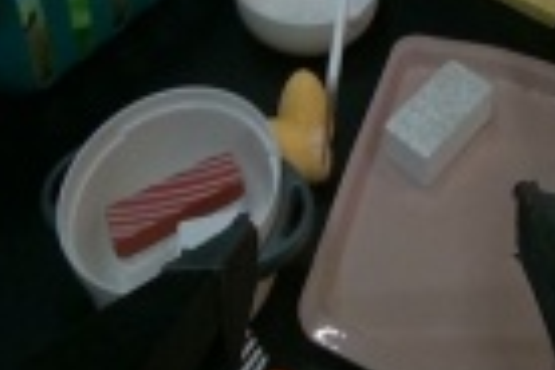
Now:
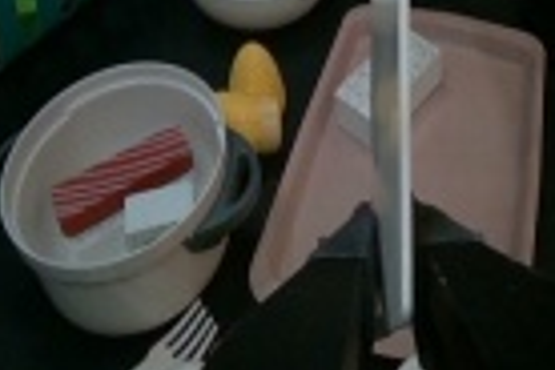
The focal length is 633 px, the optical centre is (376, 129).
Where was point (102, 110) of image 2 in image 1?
[156, 132]
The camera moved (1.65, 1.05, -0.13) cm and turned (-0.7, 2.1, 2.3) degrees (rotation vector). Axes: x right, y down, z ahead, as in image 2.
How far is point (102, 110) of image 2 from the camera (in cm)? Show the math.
In image 1: (156, 132)
Lens distortion: small
Corrected for the turn = (156, 132) rotated by (0.7, -2.1, -2.3) degrees = (130, 134)
Shift in x = 130 - 102 = 28 px
Pixels from centre = 130 - 376 = -246 px
Depth = (focal length * move right - pixels from centre * move ahead) / shift = (633 * 1.65 - (-246) * (-0.13)) / 28 = (1044.45 - 31.98) / 28 = 1012.47 / 28 = 36.2 cm
